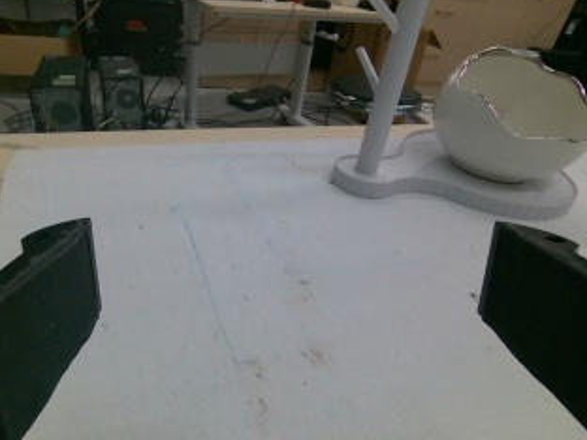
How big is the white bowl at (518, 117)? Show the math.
Actual span ≈ 12.8 cm
Opposite edges: (449, 76), (574, 161)
Span in the image = √((574 - 449)² + (161 - 76)²) = 151 px
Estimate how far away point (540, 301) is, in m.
0.08
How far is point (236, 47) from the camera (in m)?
2.31
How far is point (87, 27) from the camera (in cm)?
245.0
